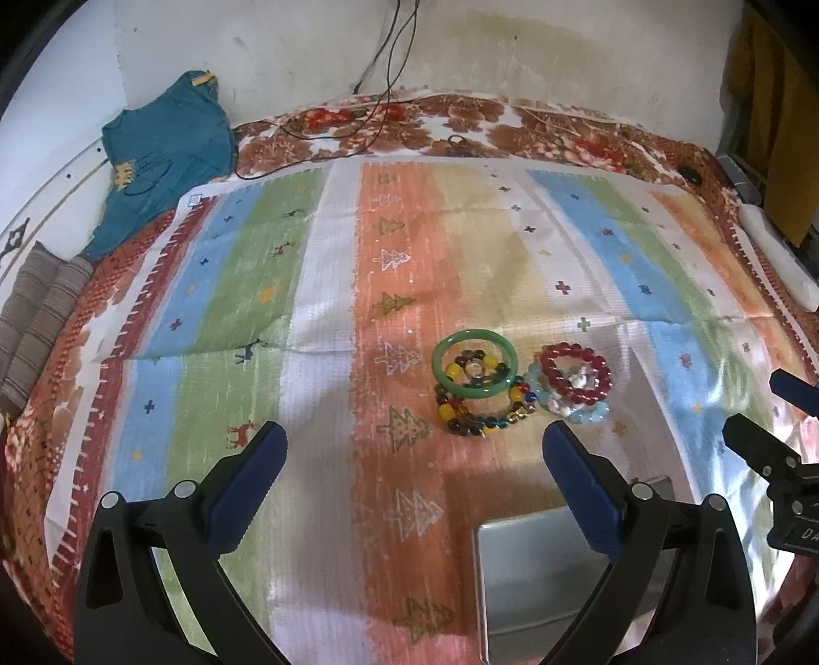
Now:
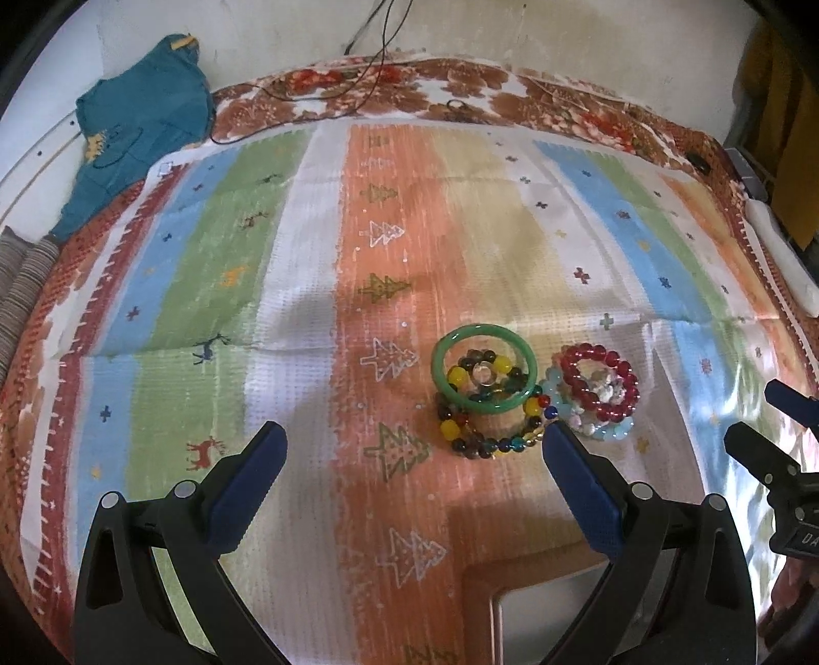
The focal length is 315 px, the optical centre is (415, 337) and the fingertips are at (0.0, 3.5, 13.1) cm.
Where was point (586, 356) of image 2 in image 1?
[564, 353]
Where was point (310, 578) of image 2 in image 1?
[326, 532]
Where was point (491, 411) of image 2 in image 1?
[480, 396]
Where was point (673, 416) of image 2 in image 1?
[650, 404]
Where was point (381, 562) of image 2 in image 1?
[388, 517]
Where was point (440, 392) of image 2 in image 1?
[439, 384]
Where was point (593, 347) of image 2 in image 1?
[570, 345]
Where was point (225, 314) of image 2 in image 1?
[263, 324]
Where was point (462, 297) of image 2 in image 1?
[457, 309]
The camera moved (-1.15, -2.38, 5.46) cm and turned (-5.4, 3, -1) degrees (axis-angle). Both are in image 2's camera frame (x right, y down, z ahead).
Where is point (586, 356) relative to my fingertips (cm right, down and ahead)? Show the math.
Match in image 1: (564, 353)
Lens distortion: too large to triangulate
Estimated depth ≈ 22.6 cm
Right of the camera ≈ 13.8 cm
Down from the camera ≈ 1.5 cm
From the fingertips = (right, down, depth) - fingertips = (13.8, 1.5, 22.6) - (0.0, 3.5, 13.1) = (13.8, -2.0, 9.5) cm
Is that point where the fingertips would close? no
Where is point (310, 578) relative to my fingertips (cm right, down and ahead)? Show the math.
Match in image 1: (326, 532)
Lens distortion: too large to triangulate
Estimated depth ≈ 13.8 cm
Right of the camera ≈ -6.2 cm
Down from the camera ≈ 14.3 cm
From the fingertips = (right, down, depth) - fingertips = (-6.2, 14.3, 13.8) - (0.0, 3.5, 13.1) = (-6.2, 10.8, 0.7) cm
Is that point where the fingertips would close? no
